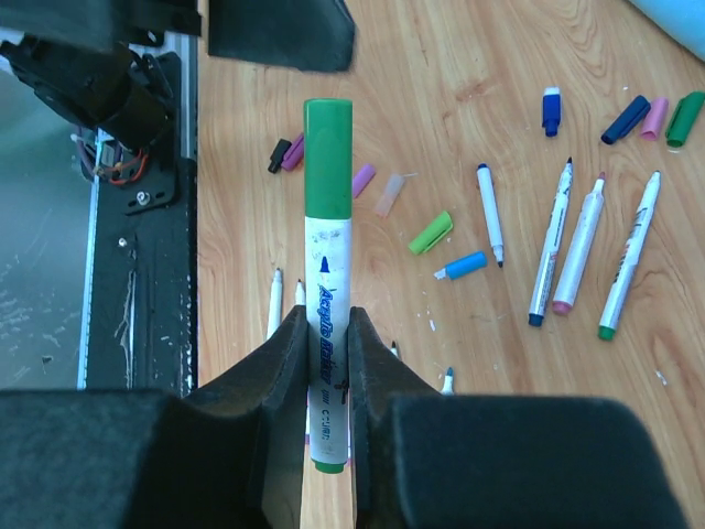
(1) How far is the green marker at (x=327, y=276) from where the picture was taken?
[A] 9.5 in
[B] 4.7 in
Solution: B
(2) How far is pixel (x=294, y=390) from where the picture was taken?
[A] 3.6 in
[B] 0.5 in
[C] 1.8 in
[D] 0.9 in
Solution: A
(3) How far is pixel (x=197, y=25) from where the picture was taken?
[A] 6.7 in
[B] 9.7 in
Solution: A
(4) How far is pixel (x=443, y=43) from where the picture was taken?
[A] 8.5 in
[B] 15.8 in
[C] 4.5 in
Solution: B
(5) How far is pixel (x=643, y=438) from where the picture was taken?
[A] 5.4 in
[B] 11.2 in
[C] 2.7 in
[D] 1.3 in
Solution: D
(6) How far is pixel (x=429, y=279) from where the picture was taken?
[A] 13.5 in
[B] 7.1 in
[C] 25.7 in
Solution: A
